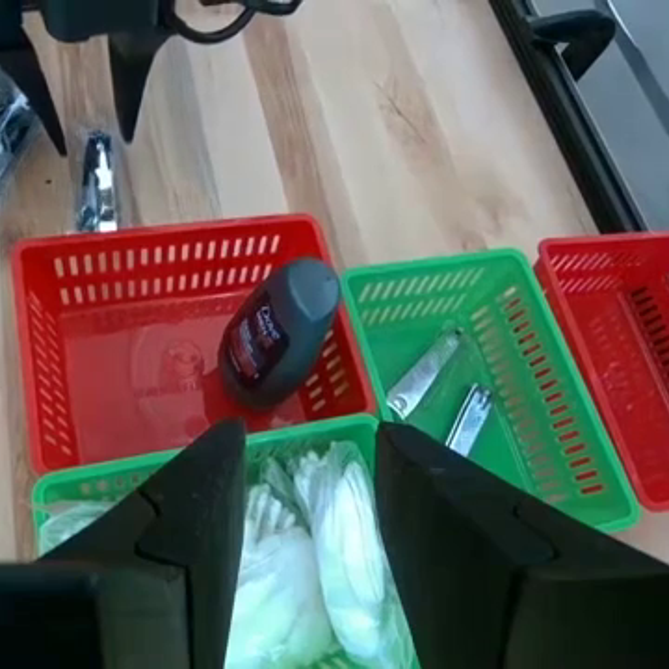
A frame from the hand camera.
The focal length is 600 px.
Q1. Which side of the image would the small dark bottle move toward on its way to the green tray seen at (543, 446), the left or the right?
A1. right

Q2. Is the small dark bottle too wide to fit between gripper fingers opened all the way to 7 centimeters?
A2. no

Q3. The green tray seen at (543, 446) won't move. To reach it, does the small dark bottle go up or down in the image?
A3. down

